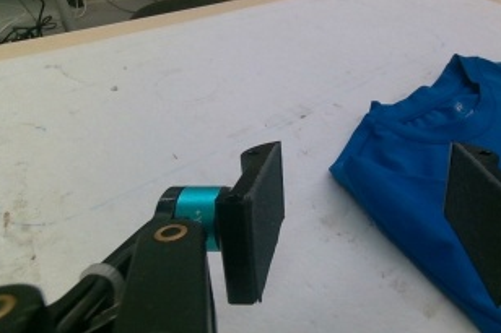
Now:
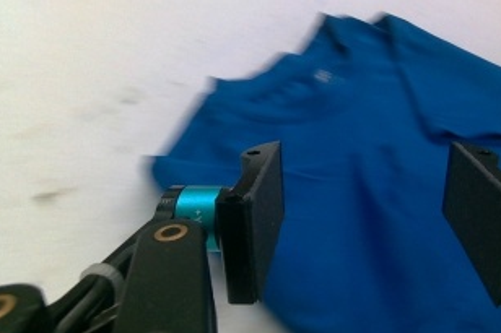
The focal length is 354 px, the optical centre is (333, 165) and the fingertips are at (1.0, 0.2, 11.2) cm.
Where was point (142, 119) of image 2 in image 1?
[314, 130]
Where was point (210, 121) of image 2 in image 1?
[372, 135]
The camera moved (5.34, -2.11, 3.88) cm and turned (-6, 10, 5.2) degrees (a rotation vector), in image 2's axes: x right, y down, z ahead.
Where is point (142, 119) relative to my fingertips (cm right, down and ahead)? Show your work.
Same point in image 1: (314, 130)
Lens distortion: small
Corrected for the turn = (314, 130) rotated by (6, -10, -5.2) degrees = (245, 95)
Parallax in x = 245 − 142 = 103 px
Pixels from centre = 245 − 333 = -88 px
Depth = (focal length × move right − pixels from centre × move ahead) / parallax = (354 × 5.34 − (-88) × 3.88) / 103 = (1890.36 − (-341.44)) / 103 = 2231.8 / 103 = 21.7 cm
Right of the camera = (x − centre x) × depth / focal length = (142 − 333) × 21.7 / 354 = -11.7 cm
Down from the camera = (y − centre y) × depth / focal length = (119 − 165) × 21.7 / 354 = -2.8 cm
From the fingertips = (right, down, depth) − fingertips = (-11.7, -2.8, 21.7) − (1.0, 0.2, 11.2) = (-12.7, -3.0, 10.5) cm
Between the fingers? no
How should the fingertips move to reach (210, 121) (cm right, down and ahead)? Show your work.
Same point in image 1: (372, 135)
Lens distortion: small
Corrected for the turn = (372, 135) rotated by (6, -10, -5.2) degrees = (306, 97)
Parallax in x = 306 − 210 = 96 px
Pixels from centre = 306 − 333 = -27 px
Depth = (focal length × move right − pixels from centre × move ahead) / parallax = (354 × 5.34 − (-27) × 3.88) / 96 = (1890.36 − (-104.76)) / 96 = 1995.12 / 96 = 20.8 cm
Right of the camera = (x − centre x) × depth / focal length = (210 − 333) × 20.8 / 354 = -7.2 cm
Down from the camera = (y − centre y) × depth / focal length = (121 − 165) × 20.8 / 354 = -2.6 cm
From the fingertips = (right, down, depth) − fingertips = (-7.2, -2.6, 20.8) − (1.0, 0.2, 11.2) = (-8.2, -2.8, 9.6) cm
Between the fingers? no
